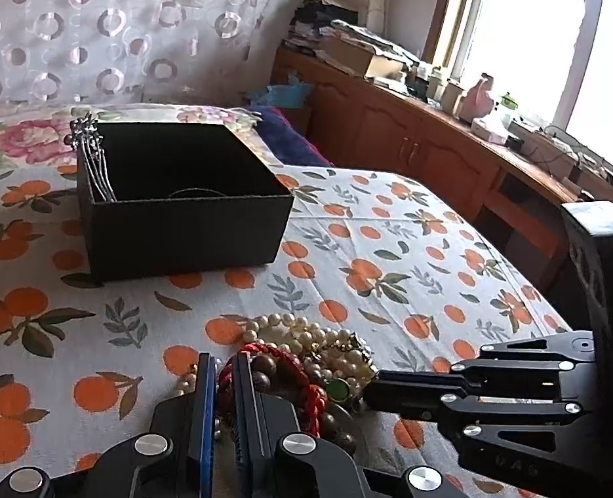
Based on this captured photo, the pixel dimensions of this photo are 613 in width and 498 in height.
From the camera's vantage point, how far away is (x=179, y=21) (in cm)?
179.3

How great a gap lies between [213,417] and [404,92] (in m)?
1.886

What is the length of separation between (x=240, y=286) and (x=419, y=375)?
0.127 metres

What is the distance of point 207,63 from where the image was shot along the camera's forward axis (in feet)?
6.561

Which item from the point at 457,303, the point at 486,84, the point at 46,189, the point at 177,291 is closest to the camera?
the point at 177,291

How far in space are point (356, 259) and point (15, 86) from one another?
6.665 ft

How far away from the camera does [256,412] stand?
0.293ft

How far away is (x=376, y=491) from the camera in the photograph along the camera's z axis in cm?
7.2

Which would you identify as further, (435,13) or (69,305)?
(435,13)

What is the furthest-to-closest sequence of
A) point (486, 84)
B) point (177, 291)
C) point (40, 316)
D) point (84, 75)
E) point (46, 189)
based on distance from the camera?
point (84, 75) > point (486, 84) > point (46, 189) > point (177, 291) > point (40, 316)

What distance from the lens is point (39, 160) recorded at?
0.824 meters

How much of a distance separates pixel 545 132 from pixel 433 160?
58.5 centimetres

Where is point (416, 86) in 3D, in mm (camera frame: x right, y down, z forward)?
(570, -787, 1831)

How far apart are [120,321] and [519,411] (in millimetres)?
208

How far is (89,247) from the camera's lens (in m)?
0.212

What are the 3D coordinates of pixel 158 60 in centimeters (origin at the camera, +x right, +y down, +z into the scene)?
(-73.8, -101.4, 186.7)

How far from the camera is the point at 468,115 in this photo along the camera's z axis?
5.171 feet

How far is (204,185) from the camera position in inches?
13.34

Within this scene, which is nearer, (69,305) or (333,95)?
(69,305)

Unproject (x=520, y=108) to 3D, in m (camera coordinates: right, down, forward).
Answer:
(1.020, -0.638, 1.602)

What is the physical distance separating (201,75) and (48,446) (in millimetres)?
2212

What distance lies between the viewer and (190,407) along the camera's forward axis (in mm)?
92

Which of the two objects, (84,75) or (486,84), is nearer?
(486,84)
